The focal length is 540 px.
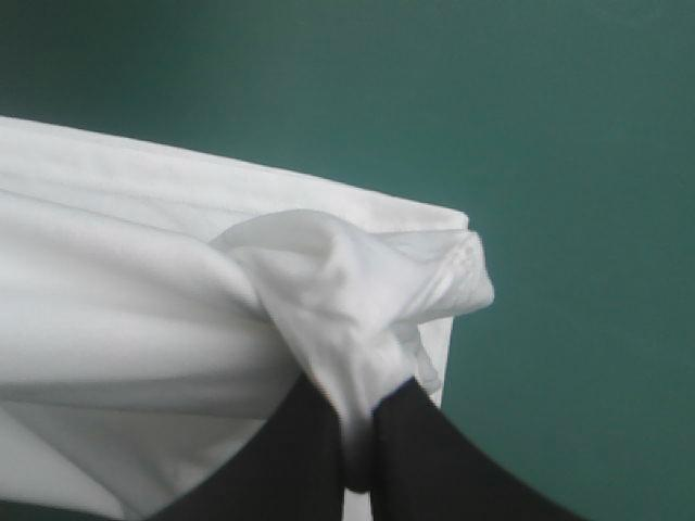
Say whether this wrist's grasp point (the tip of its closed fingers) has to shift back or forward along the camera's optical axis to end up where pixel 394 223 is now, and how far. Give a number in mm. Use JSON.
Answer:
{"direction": "forward", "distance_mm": 128}

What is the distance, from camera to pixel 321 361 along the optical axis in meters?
0.104

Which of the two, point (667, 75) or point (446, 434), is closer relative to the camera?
point (446, 434)

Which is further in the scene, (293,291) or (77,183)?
(77,183)

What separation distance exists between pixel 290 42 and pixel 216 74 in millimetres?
41

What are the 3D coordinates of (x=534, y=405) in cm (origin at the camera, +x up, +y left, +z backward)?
(-7.9, -8.7, -25.0)

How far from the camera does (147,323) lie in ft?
0.447

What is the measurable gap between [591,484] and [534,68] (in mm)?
207

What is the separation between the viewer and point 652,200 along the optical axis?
11.07 inches

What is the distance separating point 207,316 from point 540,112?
0.716 feet

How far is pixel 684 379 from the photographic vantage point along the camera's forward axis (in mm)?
262

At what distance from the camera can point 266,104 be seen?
26.5 centimetres

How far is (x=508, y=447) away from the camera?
24.4cm

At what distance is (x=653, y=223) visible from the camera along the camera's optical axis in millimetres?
278

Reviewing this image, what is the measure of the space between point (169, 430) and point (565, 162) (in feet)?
0.734

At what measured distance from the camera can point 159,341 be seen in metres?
0.134

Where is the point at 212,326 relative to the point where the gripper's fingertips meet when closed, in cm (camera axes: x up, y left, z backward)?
(0.9, 3.5, -1.3)

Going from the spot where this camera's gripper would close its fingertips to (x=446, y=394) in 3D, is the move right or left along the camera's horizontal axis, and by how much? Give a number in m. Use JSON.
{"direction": "right", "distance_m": 0.044}

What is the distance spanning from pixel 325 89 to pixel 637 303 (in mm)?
188

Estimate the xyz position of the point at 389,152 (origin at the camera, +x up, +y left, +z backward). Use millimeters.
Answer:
(41, -21, -267)

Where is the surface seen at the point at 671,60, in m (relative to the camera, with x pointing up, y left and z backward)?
(0.098, -0.181, -0.302)

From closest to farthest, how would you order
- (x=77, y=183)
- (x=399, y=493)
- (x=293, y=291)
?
(x=399, y=493) → (x=293, y=291) → (x=77, y=183)

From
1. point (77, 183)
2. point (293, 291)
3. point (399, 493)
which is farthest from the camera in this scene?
point (77, 183)

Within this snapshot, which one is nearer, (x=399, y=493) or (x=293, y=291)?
(x=399, y=493)

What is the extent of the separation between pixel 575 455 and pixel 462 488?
0.215 metres

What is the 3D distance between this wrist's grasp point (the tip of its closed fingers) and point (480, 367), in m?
0.145

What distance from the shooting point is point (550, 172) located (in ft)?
0.909
